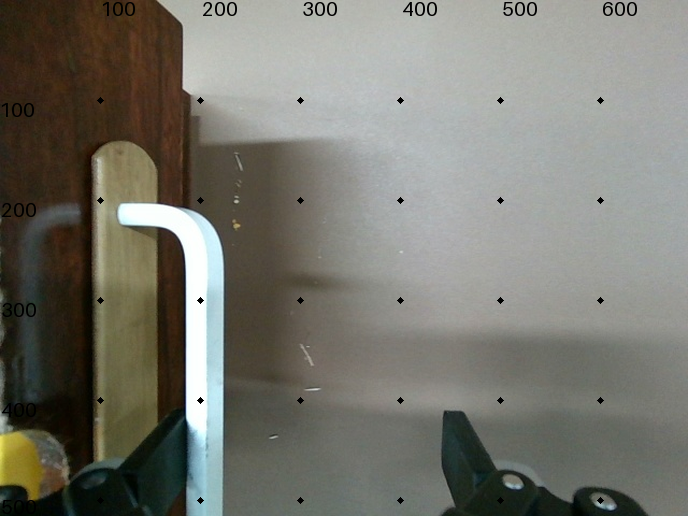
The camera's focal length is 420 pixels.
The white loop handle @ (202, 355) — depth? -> 13.7cm.
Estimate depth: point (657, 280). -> 23.6cm.
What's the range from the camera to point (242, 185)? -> 28.9cm.
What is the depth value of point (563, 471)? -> 25.2cm.
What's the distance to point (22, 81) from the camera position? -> 12.7cm.
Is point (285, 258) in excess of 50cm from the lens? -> Nope.
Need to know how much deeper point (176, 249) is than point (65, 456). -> 5.0cm.
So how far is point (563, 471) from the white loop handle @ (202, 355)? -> 23.4cm.
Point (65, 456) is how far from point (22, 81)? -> 12.2cm.
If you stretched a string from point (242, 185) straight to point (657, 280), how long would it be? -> 26.4cm.
